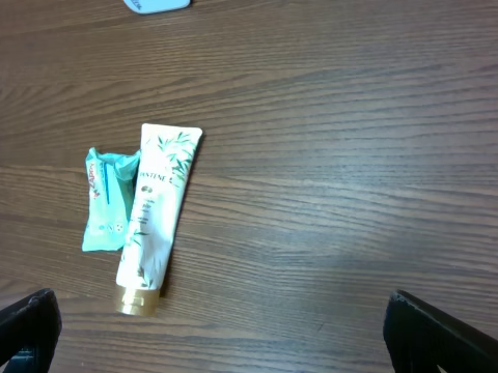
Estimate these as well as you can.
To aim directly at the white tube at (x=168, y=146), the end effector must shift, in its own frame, down.
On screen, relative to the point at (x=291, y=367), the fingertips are higher.
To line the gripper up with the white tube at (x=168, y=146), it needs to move 6.0 cm to the left.
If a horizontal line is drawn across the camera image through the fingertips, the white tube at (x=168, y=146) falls above it.
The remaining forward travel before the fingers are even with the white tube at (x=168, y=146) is 29.4 cm.
